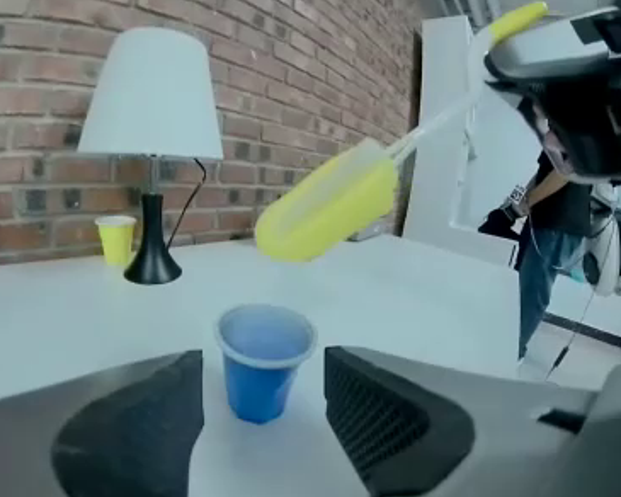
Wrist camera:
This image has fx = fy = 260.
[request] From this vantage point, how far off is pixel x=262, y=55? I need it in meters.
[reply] around 0.552 meters
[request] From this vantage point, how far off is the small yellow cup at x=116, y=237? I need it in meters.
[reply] around 0.360 meters
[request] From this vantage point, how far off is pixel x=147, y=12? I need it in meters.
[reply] around 0.313 meters
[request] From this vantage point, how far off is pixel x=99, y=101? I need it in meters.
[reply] around 0.215 meters
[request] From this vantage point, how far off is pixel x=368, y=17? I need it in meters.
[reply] around 0.854 meters
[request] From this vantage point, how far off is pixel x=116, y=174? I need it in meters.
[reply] around 0.385 meters
